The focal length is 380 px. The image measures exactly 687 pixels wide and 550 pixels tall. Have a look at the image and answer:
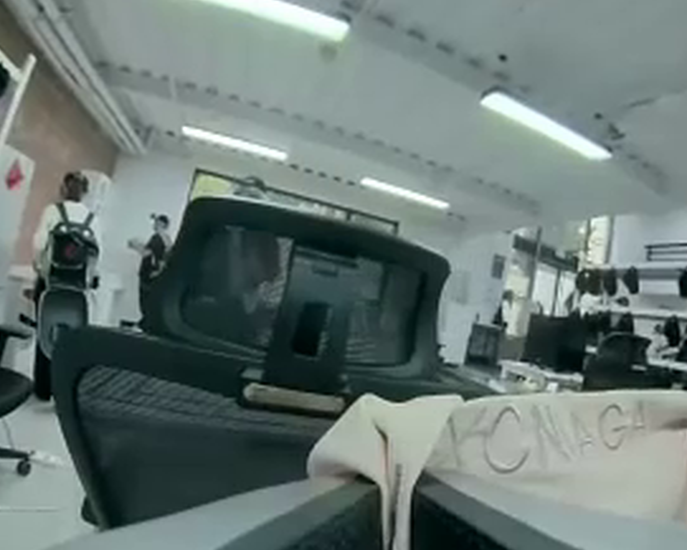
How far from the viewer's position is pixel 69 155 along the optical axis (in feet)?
12.837

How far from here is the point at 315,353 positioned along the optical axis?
1.088ft

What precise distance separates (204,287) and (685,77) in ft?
10.475

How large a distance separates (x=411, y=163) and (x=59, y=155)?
410.6cm

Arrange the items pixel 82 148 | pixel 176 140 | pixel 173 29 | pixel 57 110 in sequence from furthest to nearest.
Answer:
pixel 176 140, pixel 82 148, pixel 57 110, pixel 173 29

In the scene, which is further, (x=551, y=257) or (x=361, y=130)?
(x=551, y=257)

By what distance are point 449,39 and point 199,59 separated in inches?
92.93

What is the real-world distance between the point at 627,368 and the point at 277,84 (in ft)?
12.340

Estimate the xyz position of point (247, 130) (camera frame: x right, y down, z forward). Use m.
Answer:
(-1.219, -1.783, 4.589)

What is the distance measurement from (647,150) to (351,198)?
388.2cm

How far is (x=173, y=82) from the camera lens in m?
3.841

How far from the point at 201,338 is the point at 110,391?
11.1 cm

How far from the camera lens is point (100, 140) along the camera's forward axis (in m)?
4.627

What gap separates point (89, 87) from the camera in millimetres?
3344

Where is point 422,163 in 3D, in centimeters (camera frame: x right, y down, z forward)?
(100.1, -145.8, 478.2)

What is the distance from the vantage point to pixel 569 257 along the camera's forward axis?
520.4 cm

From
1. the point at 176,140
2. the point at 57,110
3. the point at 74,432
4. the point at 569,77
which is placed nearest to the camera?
the point at 74,432

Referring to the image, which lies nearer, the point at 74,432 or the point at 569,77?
the point at 74,432

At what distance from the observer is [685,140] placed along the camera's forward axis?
2.517 m

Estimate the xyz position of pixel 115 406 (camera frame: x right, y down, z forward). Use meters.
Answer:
(-0.240, 0.136, 0.367)

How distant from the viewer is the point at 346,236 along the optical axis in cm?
36.2

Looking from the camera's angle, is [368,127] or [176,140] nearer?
[368,127]

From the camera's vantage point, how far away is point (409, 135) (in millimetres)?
4133
